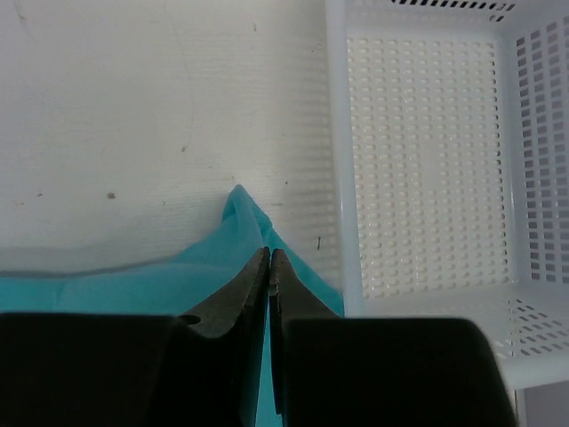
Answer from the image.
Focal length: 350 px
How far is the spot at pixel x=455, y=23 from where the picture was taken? The spot at pixel x=455, y=23 sits about 34.8 cm away.
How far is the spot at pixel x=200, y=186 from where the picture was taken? The spot at pixel x=200, y=186 sits about 31.2 cm away.
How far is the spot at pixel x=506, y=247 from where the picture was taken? The spot at pixel x=506, y=247 sits about 36.6 cm away.
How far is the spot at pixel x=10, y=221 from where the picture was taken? The spot at pixel x=10, y=221 sits about 28.3 cm away.
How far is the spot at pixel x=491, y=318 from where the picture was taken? The spot at pixel x=491, y=318 sits about 32.2 cm away.
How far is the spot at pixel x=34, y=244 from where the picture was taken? The spot at pixel x=34, y=244 sits about 28.6 cm away.
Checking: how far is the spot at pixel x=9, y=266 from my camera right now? Close to 28.3 cm.
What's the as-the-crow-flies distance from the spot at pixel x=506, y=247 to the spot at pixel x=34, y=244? 45.1 cm
